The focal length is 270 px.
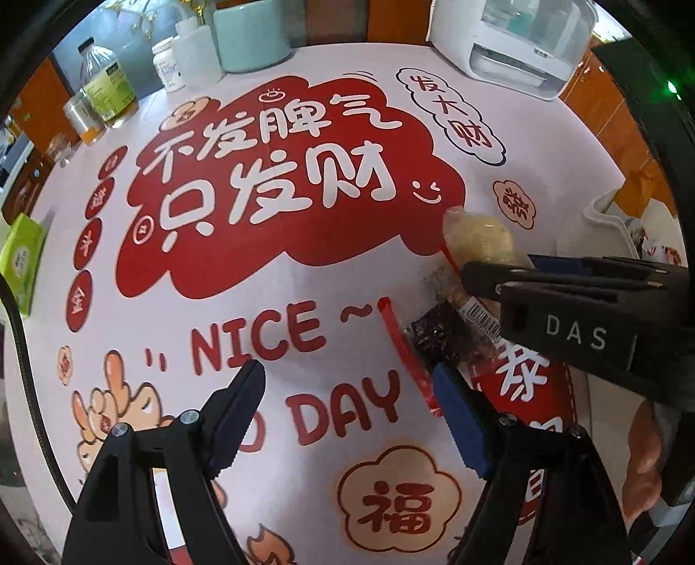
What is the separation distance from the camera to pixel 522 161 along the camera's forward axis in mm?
225

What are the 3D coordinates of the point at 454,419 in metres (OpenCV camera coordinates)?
(0.041, 0.048, 0.088)

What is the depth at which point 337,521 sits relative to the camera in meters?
0.12

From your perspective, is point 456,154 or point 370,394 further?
point 456,154

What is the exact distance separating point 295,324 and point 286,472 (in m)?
0.10

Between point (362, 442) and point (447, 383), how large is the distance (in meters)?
0.07

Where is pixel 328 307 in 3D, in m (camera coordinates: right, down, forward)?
(-0.011, 0.008, 0.169)

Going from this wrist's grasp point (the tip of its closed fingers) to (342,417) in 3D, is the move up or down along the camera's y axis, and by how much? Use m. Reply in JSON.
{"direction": "down", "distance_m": 0.038}

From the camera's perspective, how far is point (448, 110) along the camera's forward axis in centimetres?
24.6

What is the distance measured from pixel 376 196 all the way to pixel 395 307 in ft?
0.29

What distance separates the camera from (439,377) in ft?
0.35

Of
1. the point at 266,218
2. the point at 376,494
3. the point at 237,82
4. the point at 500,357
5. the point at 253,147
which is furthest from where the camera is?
the point at 237,82

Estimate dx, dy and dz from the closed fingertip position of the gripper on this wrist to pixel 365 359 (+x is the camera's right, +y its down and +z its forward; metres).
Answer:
(0.012, 0.004, 0.029)

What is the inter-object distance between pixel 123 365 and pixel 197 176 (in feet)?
0.59

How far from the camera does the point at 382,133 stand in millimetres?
224

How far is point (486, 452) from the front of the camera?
61 millimetres

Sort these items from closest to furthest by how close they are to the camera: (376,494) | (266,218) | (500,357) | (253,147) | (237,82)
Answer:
1. (376,494)
2. (500,357)
3. (266,218)
4. (253,147)
5. (237,82)

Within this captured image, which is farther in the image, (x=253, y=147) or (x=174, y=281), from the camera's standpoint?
(x=253, y=147)

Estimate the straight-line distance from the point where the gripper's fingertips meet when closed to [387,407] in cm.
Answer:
4.6

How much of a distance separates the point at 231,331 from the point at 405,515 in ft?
0.55

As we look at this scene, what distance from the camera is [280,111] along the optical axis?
9.27 inches

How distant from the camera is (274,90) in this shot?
0.25 m

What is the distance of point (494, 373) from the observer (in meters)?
0.16

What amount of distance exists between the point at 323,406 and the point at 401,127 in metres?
0.26

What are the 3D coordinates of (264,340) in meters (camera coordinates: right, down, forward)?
(-0.051, 0.029, 0.161)

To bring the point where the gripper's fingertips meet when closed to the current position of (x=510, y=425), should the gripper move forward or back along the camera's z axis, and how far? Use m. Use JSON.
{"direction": "back", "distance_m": 0.063}
